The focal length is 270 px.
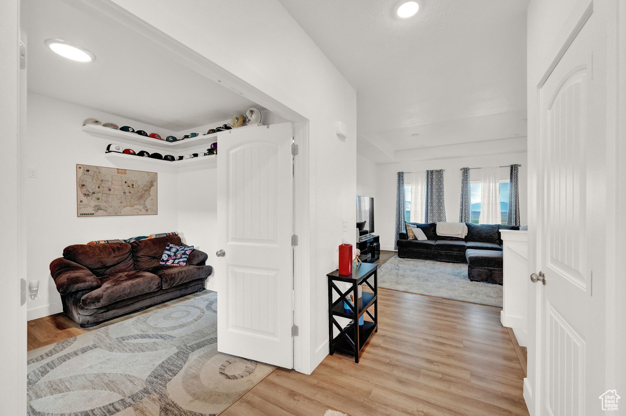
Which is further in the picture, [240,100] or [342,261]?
[240,100]

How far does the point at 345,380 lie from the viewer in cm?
202

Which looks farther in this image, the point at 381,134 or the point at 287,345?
the point at 381,134

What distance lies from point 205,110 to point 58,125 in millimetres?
1747

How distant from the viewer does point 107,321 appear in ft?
10.2

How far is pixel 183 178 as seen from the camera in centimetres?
457

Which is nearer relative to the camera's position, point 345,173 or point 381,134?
point 345,173

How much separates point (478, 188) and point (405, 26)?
244 inches

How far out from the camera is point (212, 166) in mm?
4172

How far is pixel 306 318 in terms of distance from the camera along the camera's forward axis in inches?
82.6

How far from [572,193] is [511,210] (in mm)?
6582

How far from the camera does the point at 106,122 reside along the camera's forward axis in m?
3.74

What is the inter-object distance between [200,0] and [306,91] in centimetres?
98

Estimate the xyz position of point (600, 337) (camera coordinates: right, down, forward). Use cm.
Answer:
(91, 41, 84)

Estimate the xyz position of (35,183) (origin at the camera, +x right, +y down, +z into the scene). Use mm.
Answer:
(-3217, -280, 3088)

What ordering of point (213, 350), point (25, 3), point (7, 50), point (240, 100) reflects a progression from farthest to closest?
point (240, 100) → point (213, 350) → point (25, 3) → point (7, 50)

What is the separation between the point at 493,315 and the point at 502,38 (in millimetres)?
2924

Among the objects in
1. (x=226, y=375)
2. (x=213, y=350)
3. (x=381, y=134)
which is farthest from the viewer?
(x=381, y=134)

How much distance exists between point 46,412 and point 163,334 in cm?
106

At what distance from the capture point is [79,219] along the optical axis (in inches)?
137

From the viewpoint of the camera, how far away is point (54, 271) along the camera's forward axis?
3.05 m

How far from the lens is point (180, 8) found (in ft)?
3.67

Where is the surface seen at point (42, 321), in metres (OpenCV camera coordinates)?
(-3.08, 1.29, 3.03)
